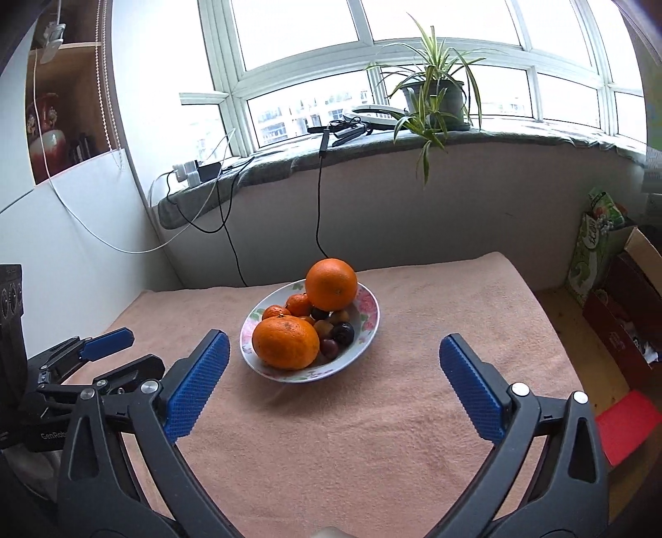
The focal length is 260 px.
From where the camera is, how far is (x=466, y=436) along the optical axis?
161 mm

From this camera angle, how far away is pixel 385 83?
97.9 centimetres

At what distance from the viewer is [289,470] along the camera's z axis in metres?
0.169

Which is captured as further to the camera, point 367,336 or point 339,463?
point 367,336

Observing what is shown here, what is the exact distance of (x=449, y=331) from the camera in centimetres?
27.3

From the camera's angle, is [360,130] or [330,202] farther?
[360,130]

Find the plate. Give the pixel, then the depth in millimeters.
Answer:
(364, 337), 268 millimeters

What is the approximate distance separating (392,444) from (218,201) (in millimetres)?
562

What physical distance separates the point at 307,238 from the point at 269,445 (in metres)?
0.424

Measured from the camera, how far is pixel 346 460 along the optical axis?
17.1cm

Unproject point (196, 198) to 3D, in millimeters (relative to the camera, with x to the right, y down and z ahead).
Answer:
(-330, -151, 542)

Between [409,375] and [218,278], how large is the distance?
57.1cm

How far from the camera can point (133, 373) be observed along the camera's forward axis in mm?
111

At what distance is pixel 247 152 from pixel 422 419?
1.334m

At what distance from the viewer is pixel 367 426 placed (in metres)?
0.198

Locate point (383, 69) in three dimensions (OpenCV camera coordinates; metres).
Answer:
(0.242, -0.912, 0.941)

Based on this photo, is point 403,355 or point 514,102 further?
point 514,102

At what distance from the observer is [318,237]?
0.549 m
